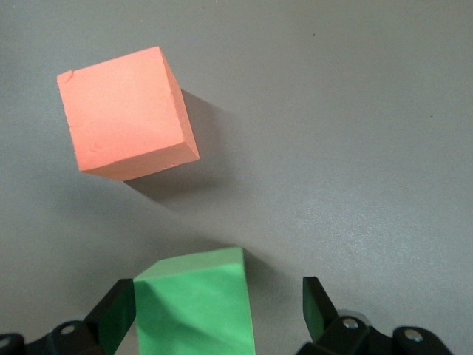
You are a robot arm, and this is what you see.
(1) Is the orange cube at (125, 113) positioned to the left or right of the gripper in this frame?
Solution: For the orange cube at (125, 113), it's left.
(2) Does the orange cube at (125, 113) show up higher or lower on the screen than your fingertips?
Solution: The orange cube at (125, 113) is higher in the 2D image.
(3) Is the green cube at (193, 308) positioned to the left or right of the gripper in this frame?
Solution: For the green cube at (193, 308), it's left.
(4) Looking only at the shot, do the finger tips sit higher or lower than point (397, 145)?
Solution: In the shot, the finger tips appear lower than point (397, 145).
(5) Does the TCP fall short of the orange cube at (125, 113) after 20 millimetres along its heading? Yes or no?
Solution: No
